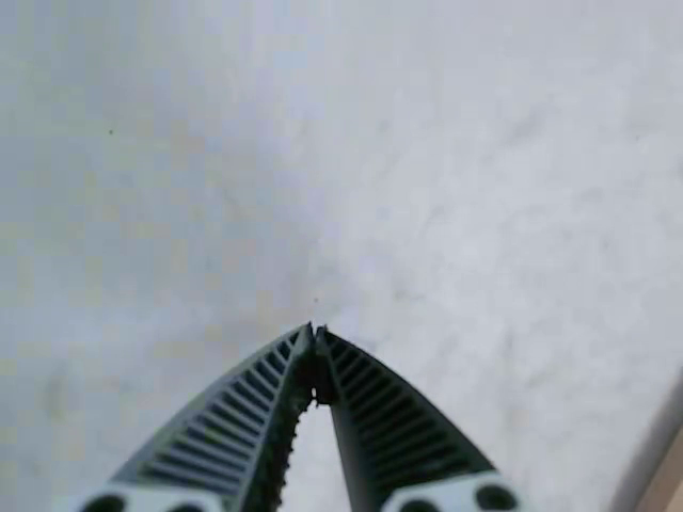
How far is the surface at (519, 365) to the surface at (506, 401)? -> about 1.1 cm
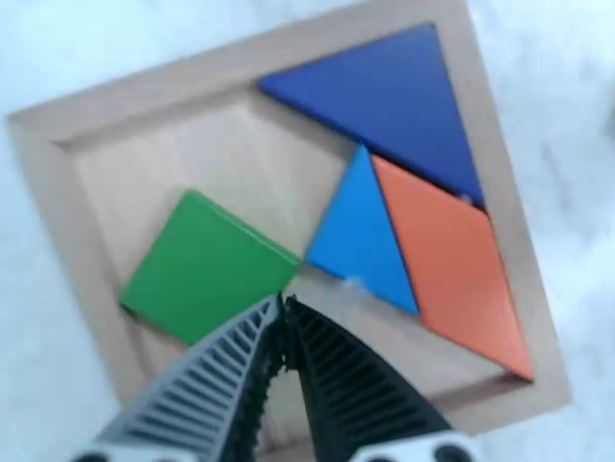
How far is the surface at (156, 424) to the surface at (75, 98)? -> about 7.5 cm
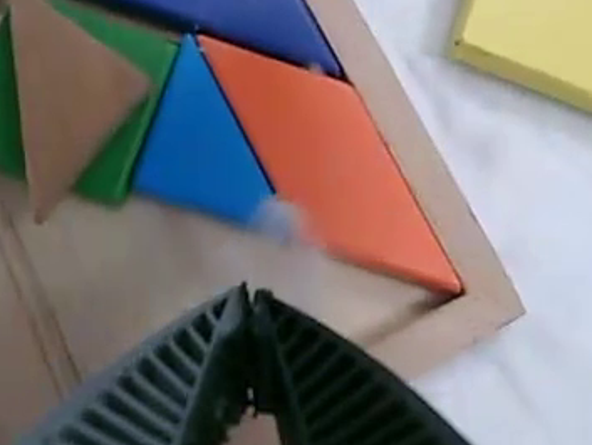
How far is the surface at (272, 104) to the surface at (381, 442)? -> about 7.4 cm
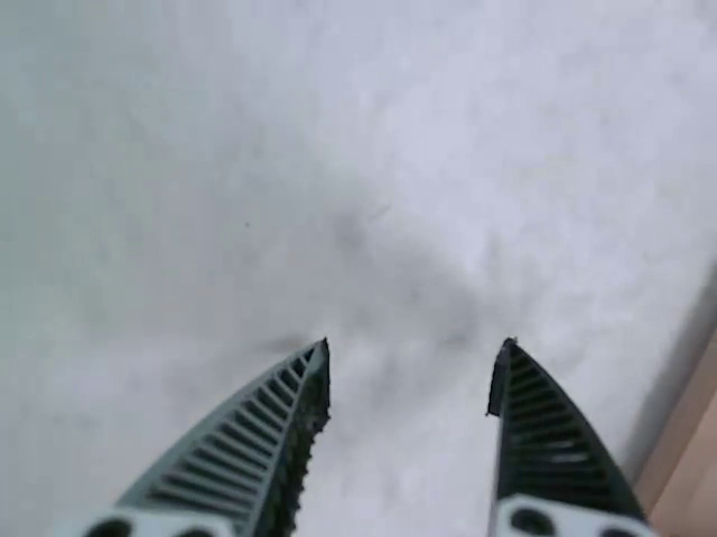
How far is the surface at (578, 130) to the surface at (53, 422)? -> about 14.0 cm
